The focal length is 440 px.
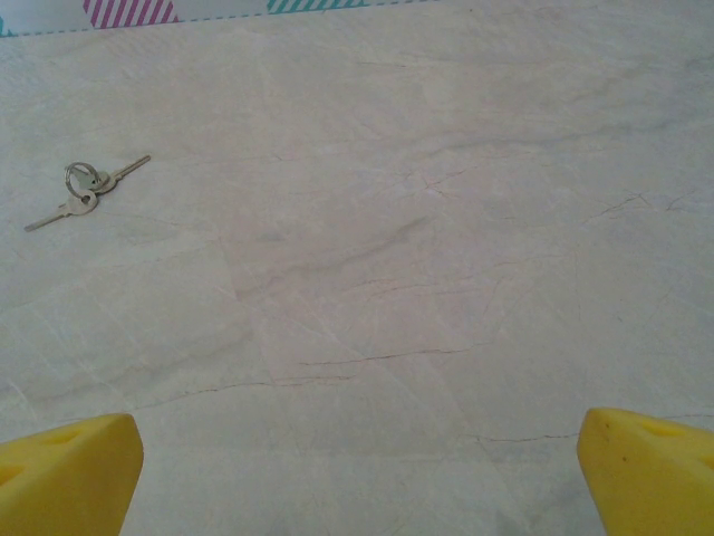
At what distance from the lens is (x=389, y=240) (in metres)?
0.205

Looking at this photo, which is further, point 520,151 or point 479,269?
point 520,151

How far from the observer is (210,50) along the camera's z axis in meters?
0.342

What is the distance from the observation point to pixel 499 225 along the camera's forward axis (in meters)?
0.204

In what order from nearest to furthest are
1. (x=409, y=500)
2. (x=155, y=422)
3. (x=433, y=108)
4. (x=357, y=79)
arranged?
(x=409, y=500)
(x=155, y=422)
(x=433, y=108)
(x=357, y=79)

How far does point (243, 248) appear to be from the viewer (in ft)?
0.696

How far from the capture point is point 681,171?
0.698ft

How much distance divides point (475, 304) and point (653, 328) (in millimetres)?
66

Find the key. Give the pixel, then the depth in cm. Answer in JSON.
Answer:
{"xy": [86, 195], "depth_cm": 24.6}

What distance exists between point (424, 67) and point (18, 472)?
30.0 cm

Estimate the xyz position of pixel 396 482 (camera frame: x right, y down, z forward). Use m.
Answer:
(0.015, 0.069, 0.142)

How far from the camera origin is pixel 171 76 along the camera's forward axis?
1.064 ft

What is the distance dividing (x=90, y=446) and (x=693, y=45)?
0.374 metres

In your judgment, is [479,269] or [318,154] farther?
[318,154]

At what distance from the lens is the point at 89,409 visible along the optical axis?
0.169 metres

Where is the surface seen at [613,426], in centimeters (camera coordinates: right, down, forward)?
(4.9, 2.9, 8.2)

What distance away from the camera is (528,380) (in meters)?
0.158

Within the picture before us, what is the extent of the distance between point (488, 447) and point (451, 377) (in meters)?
0.027
